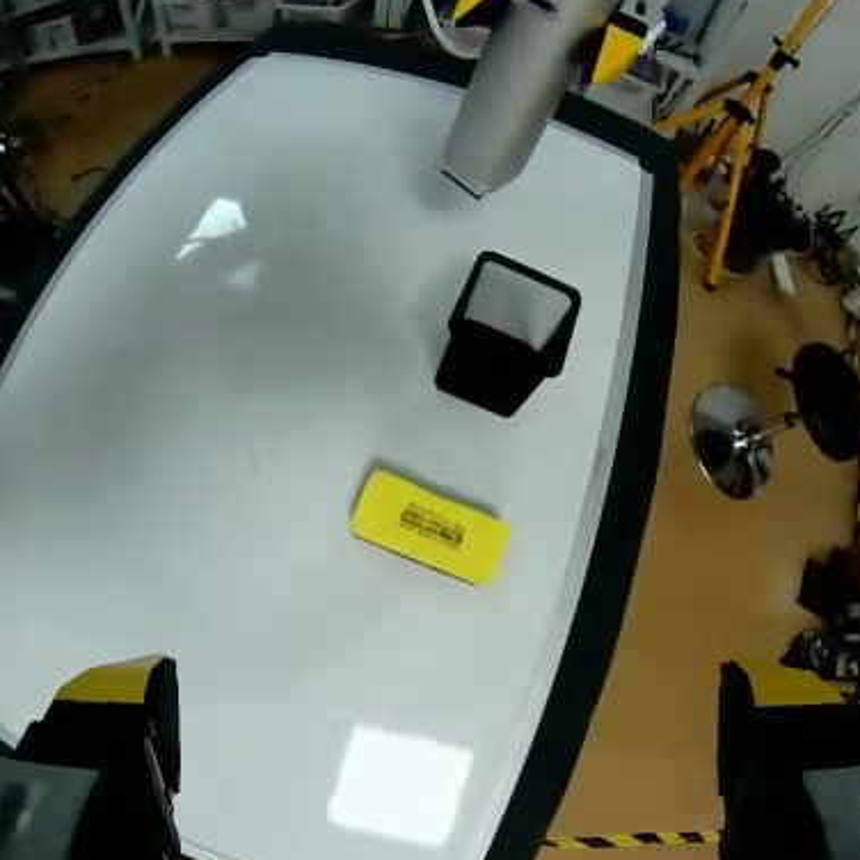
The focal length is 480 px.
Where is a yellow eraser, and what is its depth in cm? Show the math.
Pixel: (403, 518)
Opposite edges: (359, 498), (502, 559)
Apparent size = √((502 − 359)² + (559 − 498)²) = 155 px
Real size ≈ 11.0 cm
Depth = focal length × real size / apparent size = 480 × 11.0 / 155 = 34.1 cm
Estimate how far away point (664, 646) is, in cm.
118.6
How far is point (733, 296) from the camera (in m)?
1.57
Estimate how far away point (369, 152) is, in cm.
44.7
